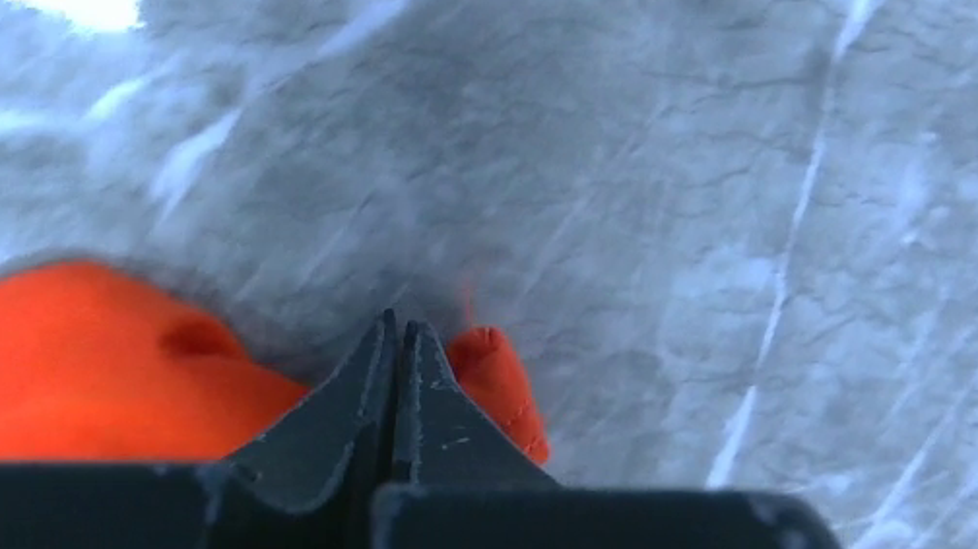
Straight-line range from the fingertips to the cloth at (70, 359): 6.0cm.
